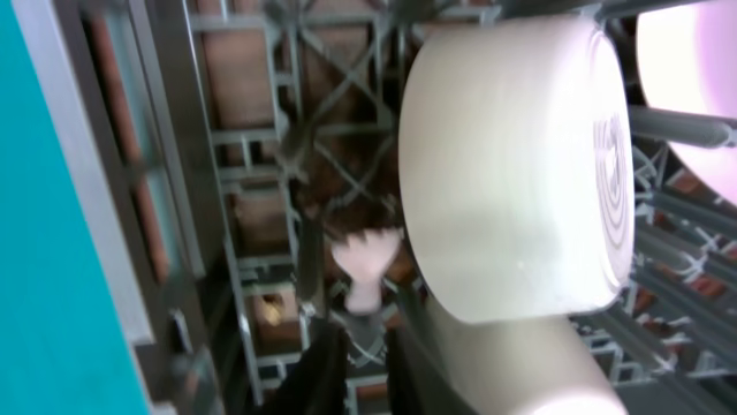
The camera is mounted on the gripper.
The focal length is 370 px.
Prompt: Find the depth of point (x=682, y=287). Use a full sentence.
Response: From the lens, point (x=682, y=287) is about 0.216 m away.

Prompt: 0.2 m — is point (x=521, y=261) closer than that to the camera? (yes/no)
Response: yes

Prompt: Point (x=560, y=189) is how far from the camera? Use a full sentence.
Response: Looking through the camera, point (x=560, y=189) is about 0.103 m away.

